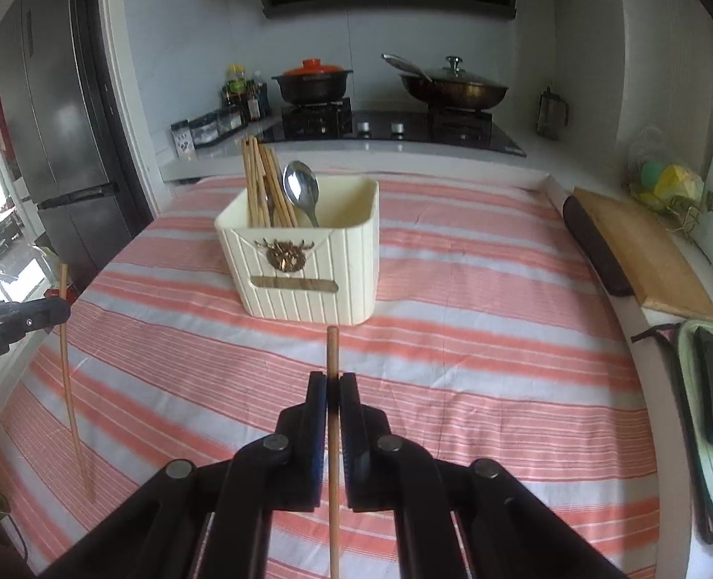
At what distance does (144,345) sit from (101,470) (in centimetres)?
17.3

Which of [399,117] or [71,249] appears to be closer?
[399,117]

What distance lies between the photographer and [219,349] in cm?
32.9

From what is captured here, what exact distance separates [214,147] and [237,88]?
0.361 m

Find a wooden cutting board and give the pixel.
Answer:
(642, 256)

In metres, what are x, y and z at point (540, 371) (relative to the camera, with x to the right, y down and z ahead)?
(0.202, 0.087, 0.290)

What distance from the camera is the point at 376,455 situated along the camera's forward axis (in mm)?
70

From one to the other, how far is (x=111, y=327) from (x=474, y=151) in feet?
2.650

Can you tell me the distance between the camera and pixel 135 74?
540mm

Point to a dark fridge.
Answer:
(66, 139)

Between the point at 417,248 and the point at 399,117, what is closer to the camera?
the point at 417,248

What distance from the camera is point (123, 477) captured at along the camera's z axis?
20.3cm

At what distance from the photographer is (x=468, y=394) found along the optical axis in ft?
0.917

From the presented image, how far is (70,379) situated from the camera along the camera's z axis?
28.0cm

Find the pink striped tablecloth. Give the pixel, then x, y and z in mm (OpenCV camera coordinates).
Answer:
[489,353], at (145, 68, 313)

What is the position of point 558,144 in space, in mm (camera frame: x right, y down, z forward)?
(688, -484, 809)

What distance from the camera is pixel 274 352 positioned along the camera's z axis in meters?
0.323

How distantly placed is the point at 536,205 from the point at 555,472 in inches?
21.18

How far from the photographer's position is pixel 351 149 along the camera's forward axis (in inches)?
26.32

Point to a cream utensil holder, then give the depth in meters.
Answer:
(305,271), 0.305 meters

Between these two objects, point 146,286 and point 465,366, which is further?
point 146,286

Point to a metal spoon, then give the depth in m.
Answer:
(303, 190), 0.362 m
